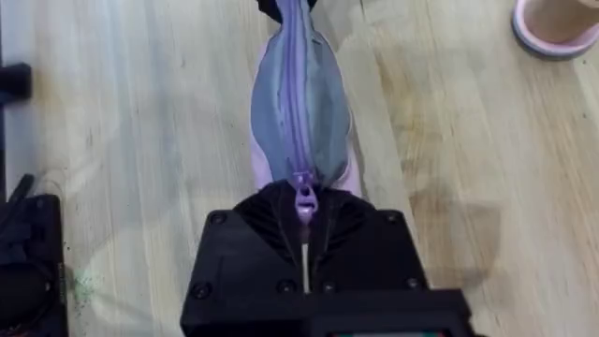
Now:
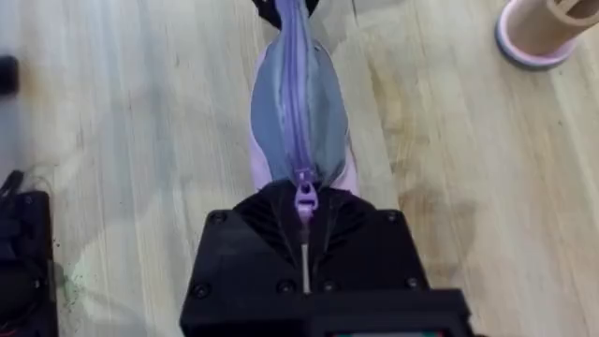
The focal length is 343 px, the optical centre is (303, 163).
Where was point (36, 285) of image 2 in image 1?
[47, 288]
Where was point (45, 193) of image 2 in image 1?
[56, 196]
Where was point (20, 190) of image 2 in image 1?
[31, 194]
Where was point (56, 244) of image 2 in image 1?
[67, 247]
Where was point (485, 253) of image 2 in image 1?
[504, 255]
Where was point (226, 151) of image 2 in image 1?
[231, 151]
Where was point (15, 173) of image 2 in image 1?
[26, 177]
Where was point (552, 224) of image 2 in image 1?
[578, 224]
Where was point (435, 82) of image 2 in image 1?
[447, 76]
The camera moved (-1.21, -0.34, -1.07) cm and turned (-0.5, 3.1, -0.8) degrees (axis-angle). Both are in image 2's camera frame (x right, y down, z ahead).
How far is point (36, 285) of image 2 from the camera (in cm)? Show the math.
Match in image 1: (47, 288)
Lens distortion: small
Without the rotation = (47, 288) rotated by (0.5, -3.1, 0.8) degrees = (16, 286)
Disparity in x = 16 - 36 = -20 px
Pixels from centre = 16 - 303 = -287 px
Depth = (focal length * move right - pixels from centre * move ahead) / disparity = (343 * (-1.21) - (-287) * (-1.07)) / (-20) = (-415.03 - 307.09) / (-20) = -722.12 / (-20) = 36.1 cm
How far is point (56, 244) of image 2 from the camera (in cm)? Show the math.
Match in image 1: (67, 247)
Lens distortion: small
Without the rotation = (67, 247) rotated by (0.5, -3.1, 0.8) degrees = (38, 244)
Disparity in x = 38 - 56 = -18 px
Pixels from centre = 38 - 303 = -265 px
Depth = (focal length * move right - pixels from centre * move ahead) / disparity = (343 * (-1.21) - (-265) * (-1.07)) / (-18) = (-415.03 - 283.55) / (-18) = -698.58 / (-18) = 38.8 cm
